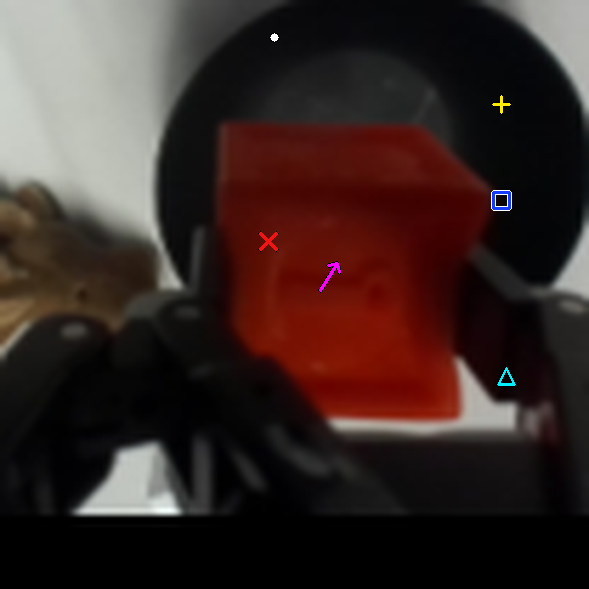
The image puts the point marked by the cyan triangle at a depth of 13.4cm.
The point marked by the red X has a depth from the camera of 14.1cm.
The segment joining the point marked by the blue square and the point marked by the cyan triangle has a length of 20.4cm.
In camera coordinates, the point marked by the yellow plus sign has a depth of 29.7cm.
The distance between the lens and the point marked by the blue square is 32.2cm.
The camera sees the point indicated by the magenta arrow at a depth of 14.4cm.
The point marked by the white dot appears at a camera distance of 27.3cm.
